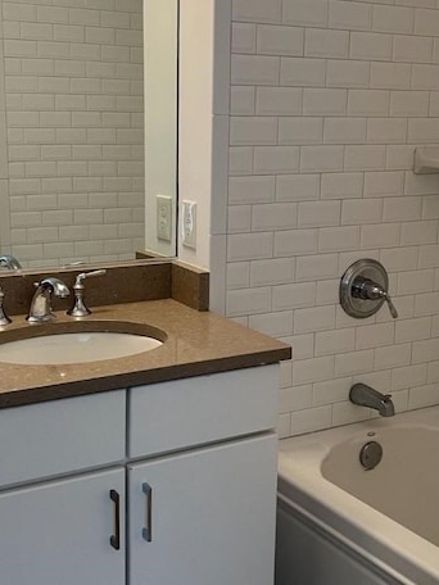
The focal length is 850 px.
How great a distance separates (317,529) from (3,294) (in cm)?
99

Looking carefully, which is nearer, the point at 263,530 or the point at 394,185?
the point at 263,530

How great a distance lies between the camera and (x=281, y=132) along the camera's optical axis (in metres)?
2.31

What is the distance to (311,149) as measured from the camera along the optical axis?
237 centimetres

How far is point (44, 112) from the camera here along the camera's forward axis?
2170 millimetres

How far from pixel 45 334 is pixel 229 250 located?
0.55 m

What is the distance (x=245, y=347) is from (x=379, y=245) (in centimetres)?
82

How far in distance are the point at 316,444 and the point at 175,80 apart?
1108 millimetres

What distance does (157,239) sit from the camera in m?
2.38

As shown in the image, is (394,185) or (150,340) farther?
(394,185)

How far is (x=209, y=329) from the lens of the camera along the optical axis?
6.87 feet

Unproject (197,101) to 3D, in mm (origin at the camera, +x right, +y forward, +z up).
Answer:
(-60, 2244, 507)

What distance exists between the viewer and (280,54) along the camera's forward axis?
2258 millimetres

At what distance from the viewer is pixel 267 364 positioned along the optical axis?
1938 mm

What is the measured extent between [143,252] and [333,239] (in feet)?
1.83

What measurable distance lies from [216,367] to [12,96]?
0.87 metres

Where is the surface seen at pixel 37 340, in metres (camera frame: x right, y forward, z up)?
(-0.44, 2.06, -0.12)

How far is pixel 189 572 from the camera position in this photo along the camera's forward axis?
1927mm

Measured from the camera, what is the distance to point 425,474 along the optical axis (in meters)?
2.63

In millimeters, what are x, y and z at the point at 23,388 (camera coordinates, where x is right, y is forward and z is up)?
(-374, 1615, -182)
